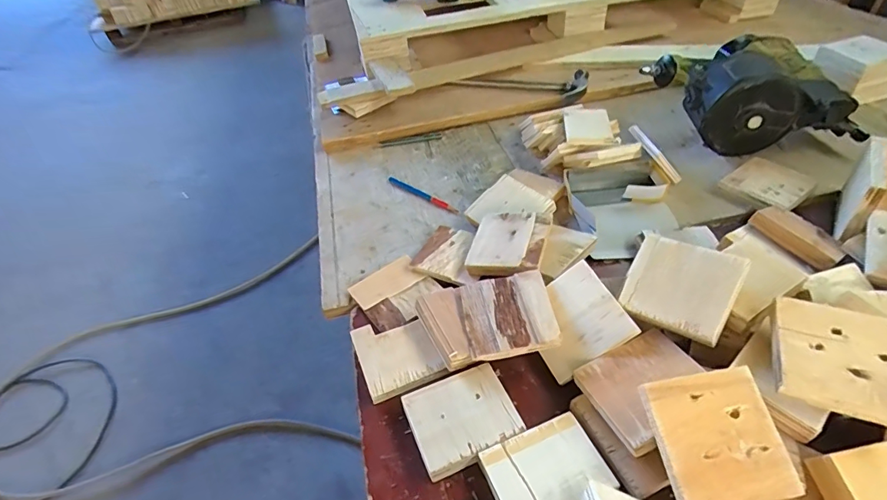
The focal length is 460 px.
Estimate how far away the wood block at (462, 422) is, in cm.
41.9
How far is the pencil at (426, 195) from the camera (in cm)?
68.4
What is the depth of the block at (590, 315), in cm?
45.3
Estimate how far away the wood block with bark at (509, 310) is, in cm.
46.4
